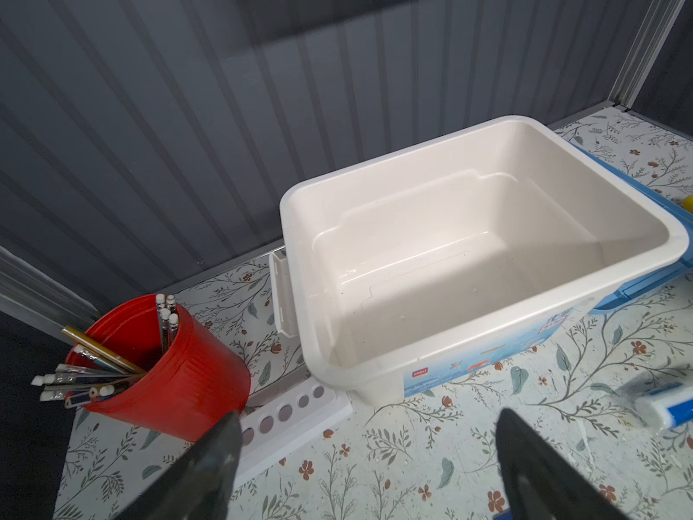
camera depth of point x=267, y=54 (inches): 15
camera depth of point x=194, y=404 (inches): 12
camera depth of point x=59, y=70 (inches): 13
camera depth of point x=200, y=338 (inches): 12
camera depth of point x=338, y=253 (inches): 17
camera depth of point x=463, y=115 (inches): 22
